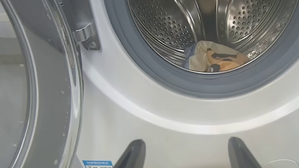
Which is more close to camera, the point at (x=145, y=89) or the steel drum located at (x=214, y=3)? The closer one is the point at (x=145, y=89).
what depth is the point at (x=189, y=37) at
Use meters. 0.671 m.
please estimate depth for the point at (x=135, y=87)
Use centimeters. Its depth is about 39.6 cm.
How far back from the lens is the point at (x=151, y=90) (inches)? Roughly 15.6 in.
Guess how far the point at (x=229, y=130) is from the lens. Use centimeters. 40.4 cm, roughly.
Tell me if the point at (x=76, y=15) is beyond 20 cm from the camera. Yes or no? Yes
